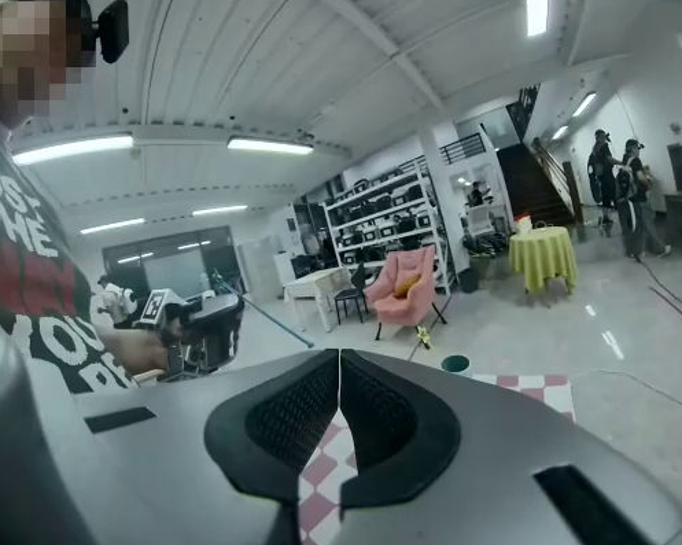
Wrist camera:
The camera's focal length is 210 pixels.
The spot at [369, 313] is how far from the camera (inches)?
118.2 inches
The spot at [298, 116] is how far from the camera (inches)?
85.5 inches
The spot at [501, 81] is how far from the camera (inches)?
66.6 inches
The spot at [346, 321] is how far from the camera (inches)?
116.1 inches
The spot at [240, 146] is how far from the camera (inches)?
75.2 inches
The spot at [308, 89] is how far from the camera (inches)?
68.0 inches
